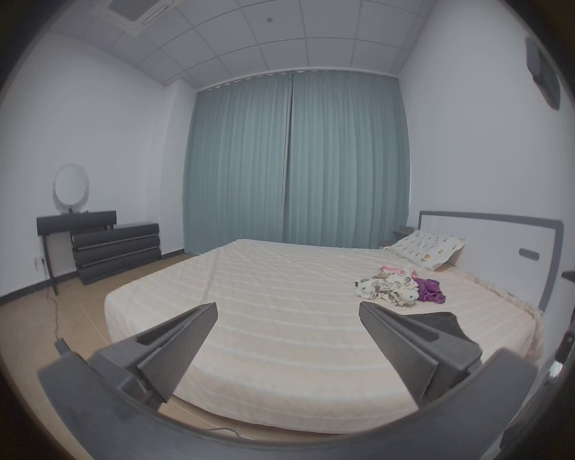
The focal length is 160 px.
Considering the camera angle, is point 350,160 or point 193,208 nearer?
point 350,160

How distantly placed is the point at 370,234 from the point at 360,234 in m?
0.147

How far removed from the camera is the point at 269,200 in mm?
1982

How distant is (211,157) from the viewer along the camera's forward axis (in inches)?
81.52

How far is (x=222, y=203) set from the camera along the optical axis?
2119 mm

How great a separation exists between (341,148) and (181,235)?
2741 mm

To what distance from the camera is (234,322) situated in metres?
0.451

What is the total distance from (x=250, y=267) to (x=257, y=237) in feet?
3.805

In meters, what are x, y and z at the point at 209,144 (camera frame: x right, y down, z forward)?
(-1.191, -1.318, 2.056)

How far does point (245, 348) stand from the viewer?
34.7 cm

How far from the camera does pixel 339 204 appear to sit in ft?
6.031

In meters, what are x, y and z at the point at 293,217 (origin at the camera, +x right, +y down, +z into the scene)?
(0.074, -0.162, 1.957)

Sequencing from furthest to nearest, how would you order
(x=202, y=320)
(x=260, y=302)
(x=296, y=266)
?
(x=296, y=266)
(x=260, y=302)
(x=202, y=320)

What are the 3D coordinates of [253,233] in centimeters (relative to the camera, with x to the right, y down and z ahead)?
(-46.0, 4.1, 207.7)

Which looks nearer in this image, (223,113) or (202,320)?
(202,320)

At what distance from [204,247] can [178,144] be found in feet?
5.628

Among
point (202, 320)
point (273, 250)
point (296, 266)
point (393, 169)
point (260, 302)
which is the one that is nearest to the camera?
point (202, 320)

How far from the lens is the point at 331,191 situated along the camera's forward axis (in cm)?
183.8

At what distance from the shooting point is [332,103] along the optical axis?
66.75 inches

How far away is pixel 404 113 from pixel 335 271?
2346 millimetres

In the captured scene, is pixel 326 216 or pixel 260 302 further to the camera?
pixel 326 216

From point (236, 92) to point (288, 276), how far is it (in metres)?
2.772

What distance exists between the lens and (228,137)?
6.530ft
